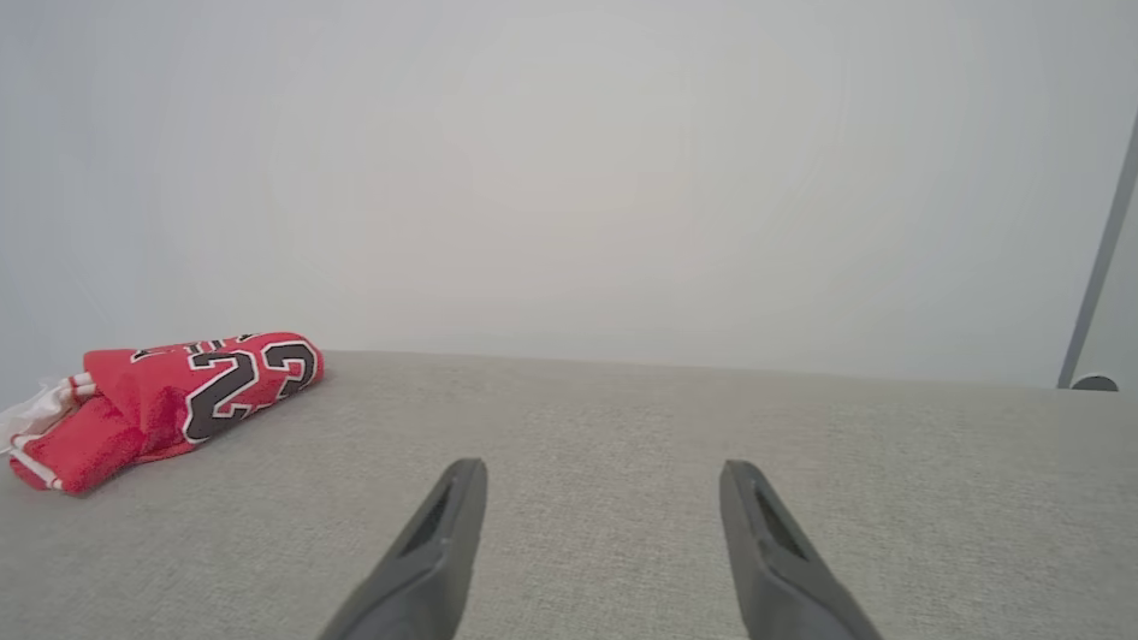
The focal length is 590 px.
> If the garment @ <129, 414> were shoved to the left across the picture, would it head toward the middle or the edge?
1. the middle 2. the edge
2
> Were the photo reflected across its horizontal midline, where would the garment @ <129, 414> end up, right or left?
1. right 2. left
2
